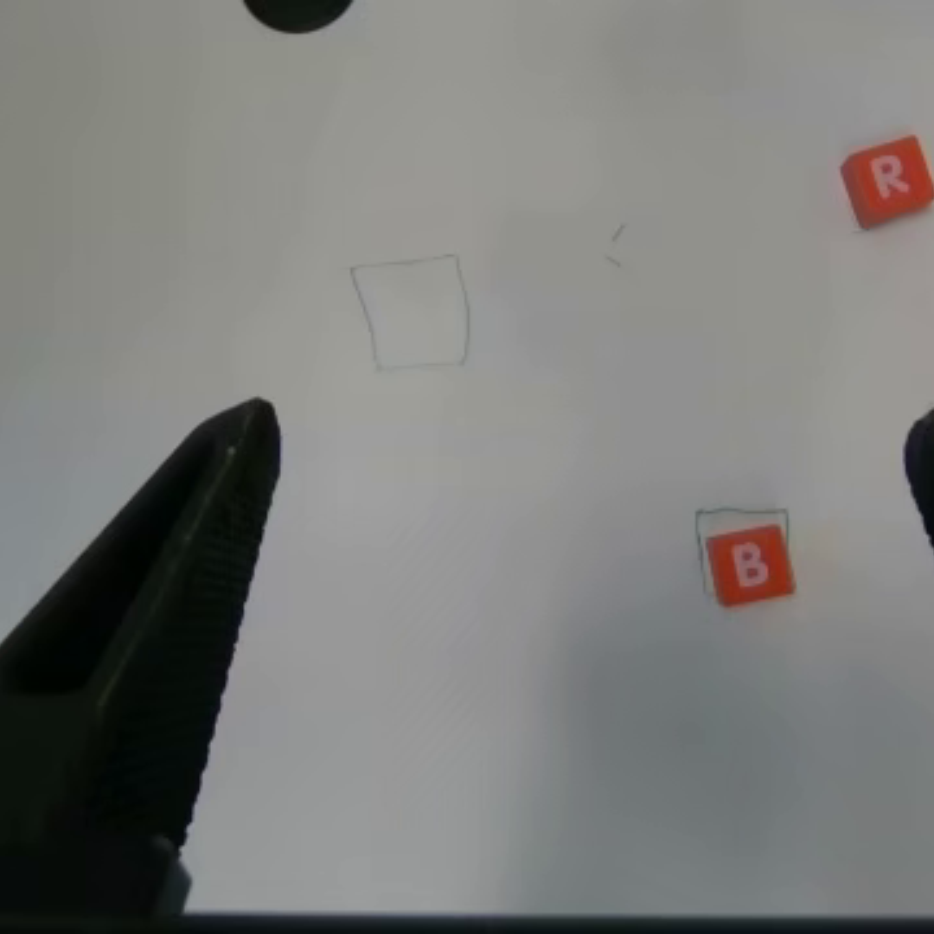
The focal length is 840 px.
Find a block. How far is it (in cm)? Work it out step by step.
Position in the image: (886, 169)
Edge pixels: (848, 195), (927, 169)
Size in pixels = sqrt((927 - 848)^2 + (195 - 169)^2) = 83 px
Real size ≈ 3.3 cm
Depth = focal length * real size / size in pixels = 840 * 3.3 / 83 = 33.4 cm
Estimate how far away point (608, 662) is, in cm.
36.4
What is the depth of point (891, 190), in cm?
35.3
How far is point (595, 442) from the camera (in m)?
0.370
